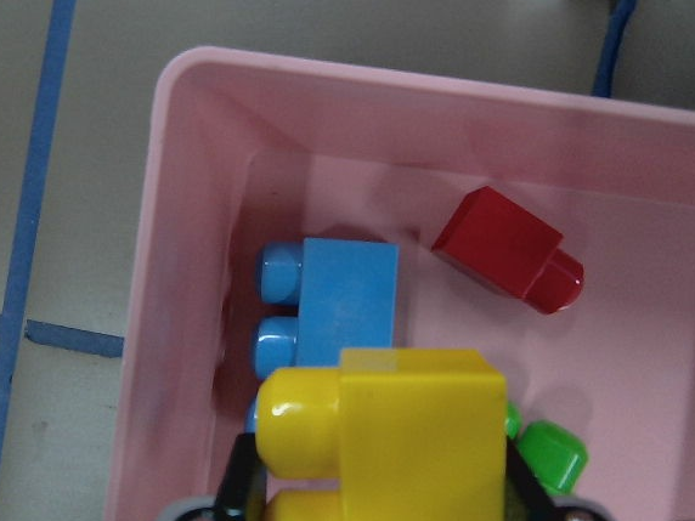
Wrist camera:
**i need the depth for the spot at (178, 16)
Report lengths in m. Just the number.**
0.255

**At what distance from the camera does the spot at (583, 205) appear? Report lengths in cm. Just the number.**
26.1

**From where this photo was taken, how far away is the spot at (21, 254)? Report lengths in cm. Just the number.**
25.8

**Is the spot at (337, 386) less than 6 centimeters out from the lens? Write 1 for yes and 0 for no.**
0

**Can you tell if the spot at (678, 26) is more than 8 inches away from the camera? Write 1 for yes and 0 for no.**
1

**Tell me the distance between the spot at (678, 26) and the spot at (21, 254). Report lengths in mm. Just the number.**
321

